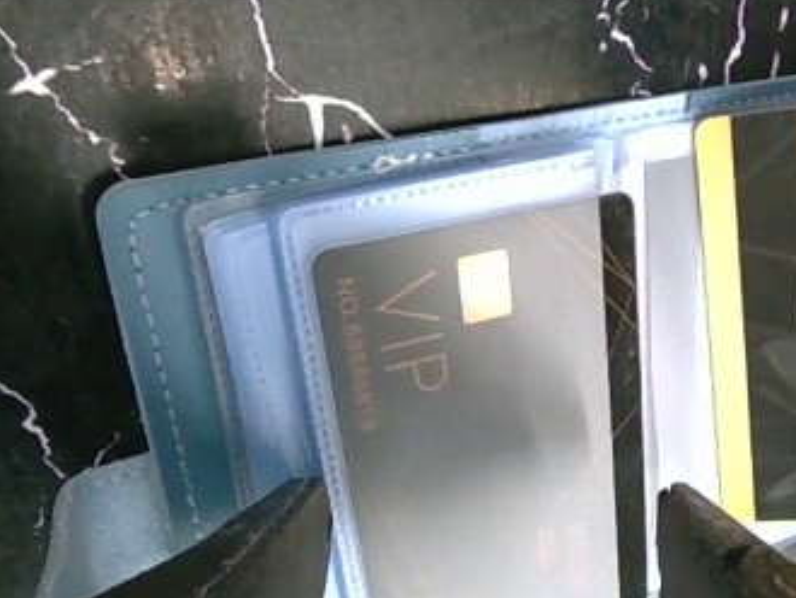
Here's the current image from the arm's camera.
**Question:** Say how far the tool tip is from the grey credit card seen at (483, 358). In cm, please. Number only.
**Answer:** 2.3

